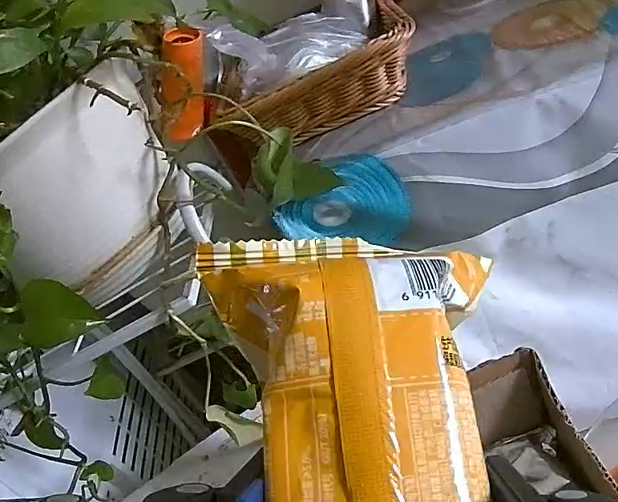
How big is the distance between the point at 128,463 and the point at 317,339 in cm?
62.1

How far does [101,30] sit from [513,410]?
390 mm

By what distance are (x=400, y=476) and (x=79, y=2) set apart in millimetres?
342

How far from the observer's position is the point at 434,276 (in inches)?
5.06

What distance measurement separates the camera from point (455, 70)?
48.5cm

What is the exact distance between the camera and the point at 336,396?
11.1 centimetres

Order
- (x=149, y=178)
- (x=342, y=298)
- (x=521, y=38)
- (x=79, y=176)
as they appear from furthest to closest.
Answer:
(x=521, y=38) → (x=149, y=178) → (x=79, y=176) → (x=342, y=298)

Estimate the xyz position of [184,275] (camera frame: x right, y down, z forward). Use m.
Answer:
(-0.083, 0.015, 0.392)

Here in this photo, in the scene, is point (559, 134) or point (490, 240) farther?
point (490, 240)

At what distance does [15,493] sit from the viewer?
18.84 inches

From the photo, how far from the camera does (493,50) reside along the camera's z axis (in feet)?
1.584

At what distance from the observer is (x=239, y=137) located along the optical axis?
1.659 ft

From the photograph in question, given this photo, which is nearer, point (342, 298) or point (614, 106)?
point (342, 298)

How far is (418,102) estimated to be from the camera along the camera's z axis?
464 mm

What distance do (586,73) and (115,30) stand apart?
36.8cm

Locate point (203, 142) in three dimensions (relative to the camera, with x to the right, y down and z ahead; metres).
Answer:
(-0.090, -0.093, 0.502)

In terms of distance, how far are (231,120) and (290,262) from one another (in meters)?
0.359

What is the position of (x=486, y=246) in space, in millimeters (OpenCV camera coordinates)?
(144, -5, 473)

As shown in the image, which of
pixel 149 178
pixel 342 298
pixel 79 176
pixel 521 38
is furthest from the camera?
pixel 521 38

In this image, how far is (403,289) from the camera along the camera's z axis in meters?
0.125

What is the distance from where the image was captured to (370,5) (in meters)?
0.524

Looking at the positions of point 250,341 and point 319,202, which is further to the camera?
point 319,202

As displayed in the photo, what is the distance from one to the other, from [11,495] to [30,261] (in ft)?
0.837
